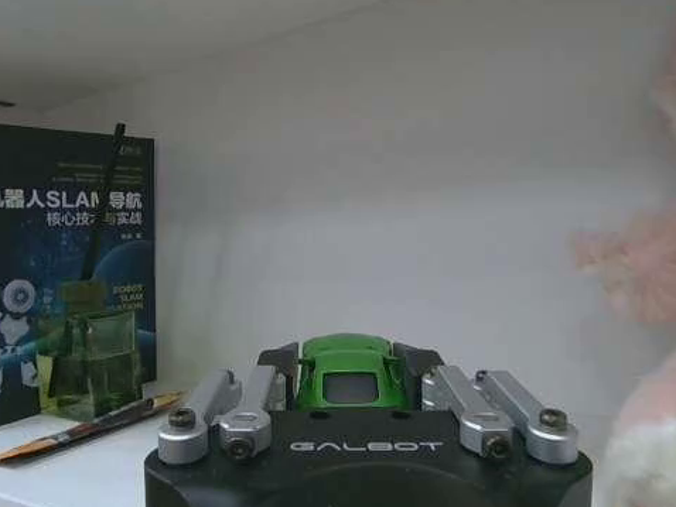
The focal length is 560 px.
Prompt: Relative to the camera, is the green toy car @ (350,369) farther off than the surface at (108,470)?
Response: no

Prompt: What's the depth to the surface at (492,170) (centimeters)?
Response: 40.1 centimeters

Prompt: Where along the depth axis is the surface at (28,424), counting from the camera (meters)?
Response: 0.458 meters

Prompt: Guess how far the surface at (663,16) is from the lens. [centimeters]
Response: 34.3 centimeters

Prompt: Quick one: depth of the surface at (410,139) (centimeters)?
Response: 43.1 centimeters

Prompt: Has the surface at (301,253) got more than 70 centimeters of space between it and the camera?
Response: no

